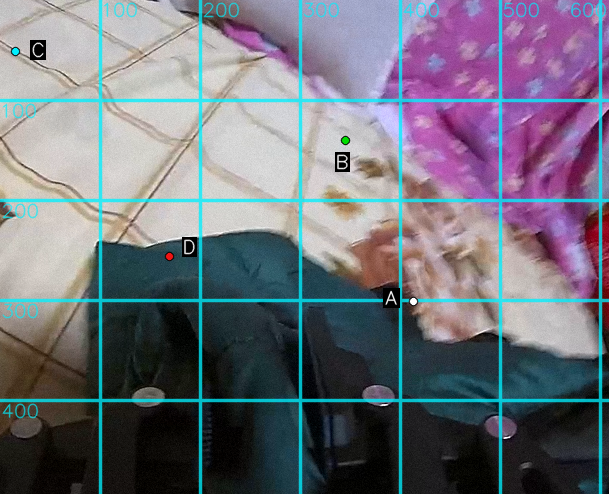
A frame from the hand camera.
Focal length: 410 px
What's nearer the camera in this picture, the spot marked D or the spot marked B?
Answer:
The spot marked D.
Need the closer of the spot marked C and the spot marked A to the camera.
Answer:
The spot marked C.
